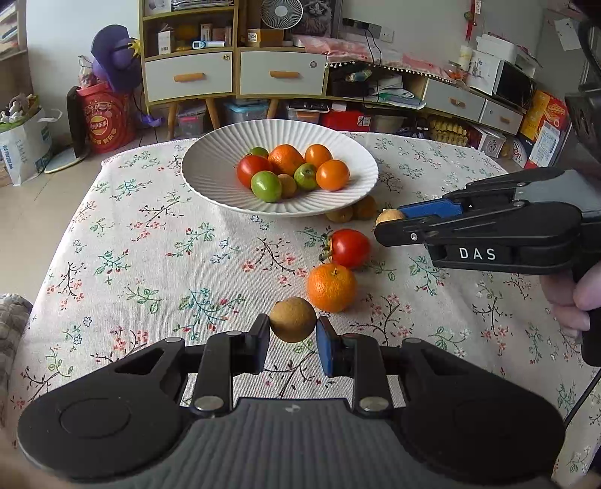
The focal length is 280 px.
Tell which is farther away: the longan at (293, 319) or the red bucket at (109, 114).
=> The red bucket.
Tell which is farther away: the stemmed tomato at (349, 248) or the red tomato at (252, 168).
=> The red tomato.
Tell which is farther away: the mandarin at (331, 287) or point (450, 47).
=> Point (450, 47).
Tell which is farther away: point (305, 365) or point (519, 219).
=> Point (305, 365).
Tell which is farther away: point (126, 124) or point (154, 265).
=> Point (126, 124).
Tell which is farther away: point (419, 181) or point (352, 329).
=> Point (419, 181).
